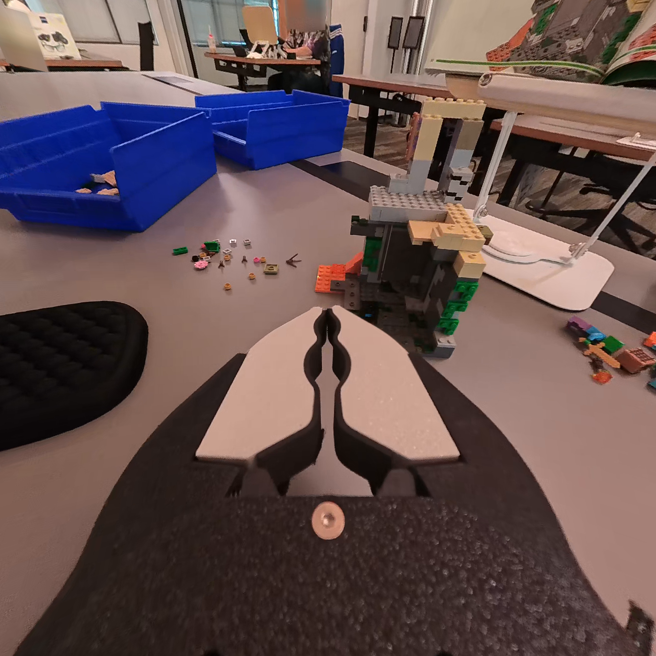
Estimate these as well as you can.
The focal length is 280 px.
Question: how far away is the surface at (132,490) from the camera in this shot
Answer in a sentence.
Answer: In camera coordinates, the surface at (132,490) has a depth of 2.3 inches.

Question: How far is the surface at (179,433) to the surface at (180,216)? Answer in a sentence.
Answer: The distance from the surface at (179,433) to the surface at (180,216) is 17.6 inches.

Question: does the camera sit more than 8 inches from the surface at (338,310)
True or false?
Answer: false

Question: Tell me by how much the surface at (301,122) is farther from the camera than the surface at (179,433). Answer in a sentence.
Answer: Seen from the camera, the surface at (301,122) lies further off than the surface at (179,433) by about 20.3 inches.

